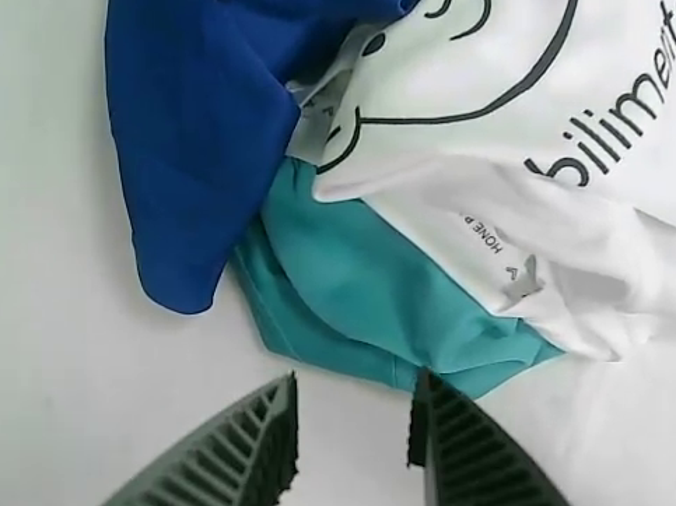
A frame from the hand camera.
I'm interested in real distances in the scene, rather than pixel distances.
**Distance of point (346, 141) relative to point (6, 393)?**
25.6 cm

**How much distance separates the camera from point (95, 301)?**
32.6 cm

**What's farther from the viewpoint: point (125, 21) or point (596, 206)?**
point (125, 21)

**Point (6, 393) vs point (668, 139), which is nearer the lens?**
point (668, 139)

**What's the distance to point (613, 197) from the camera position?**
18.9 cm

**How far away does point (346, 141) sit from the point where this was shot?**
19.8 cm

